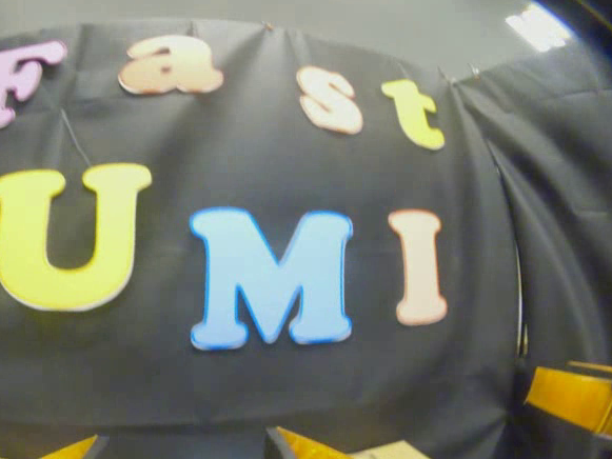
Which object lies further away from the lens, the spot at (371, 247) or the spot at (56, 196)?
A. the spot at (371, 247) B. the spot at (56, 196)
A. the spot at (371, 247)
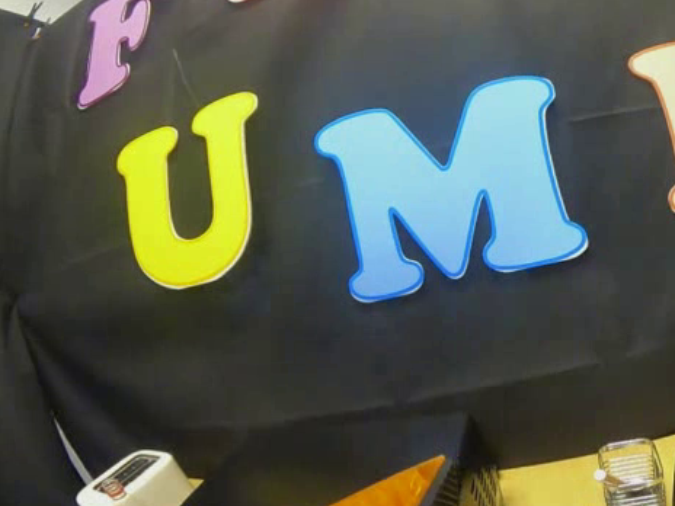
Which object lies further away from the lens, the spot at (502, 111) or the spot at (223, 250)?
A. the spot at (223, 250) B. the spot at (502, 111)
A. the spot at (223, 250)
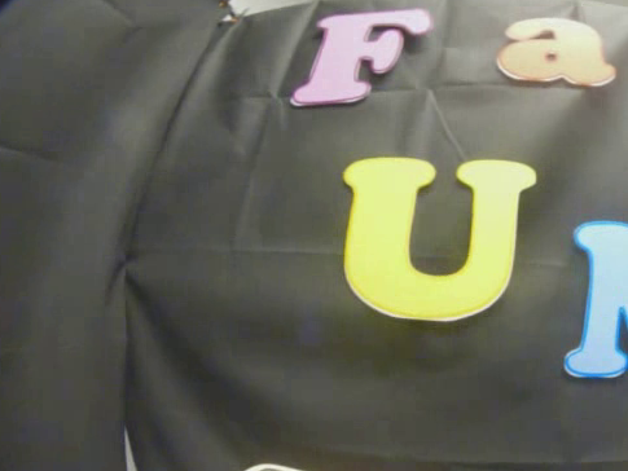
Which object lies further away from the lens, the spot at (545, 322) or the spot at (479, 27)?
A. the spot at (479, 27) B. the spot at (545, 322)
A. the spot at (479, 27)
